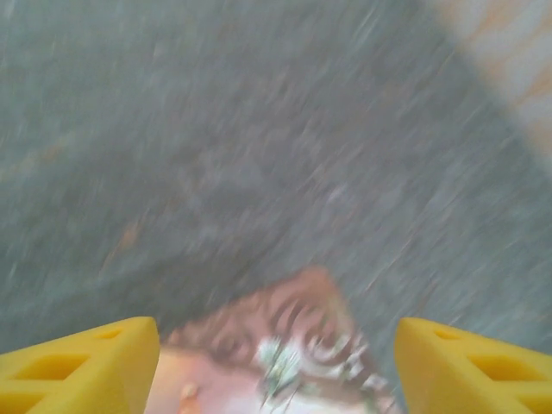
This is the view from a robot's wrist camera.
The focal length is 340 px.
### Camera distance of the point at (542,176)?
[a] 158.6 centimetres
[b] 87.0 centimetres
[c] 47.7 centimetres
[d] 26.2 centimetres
[c] 47.7 centimetres

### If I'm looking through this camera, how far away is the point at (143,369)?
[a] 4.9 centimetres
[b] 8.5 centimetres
[b] 8.5 centimetres

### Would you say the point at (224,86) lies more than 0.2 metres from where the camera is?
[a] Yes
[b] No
[a] Yes

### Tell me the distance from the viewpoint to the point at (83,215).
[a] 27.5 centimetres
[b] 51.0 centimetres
[a] 27.5 centimetres

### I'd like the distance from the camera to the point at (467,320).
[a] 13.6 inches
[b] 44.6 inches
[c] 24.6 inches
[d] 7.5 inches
[a] 13.6 inches

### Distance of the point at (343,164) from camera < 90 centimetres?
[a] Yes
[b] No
[a] Yes

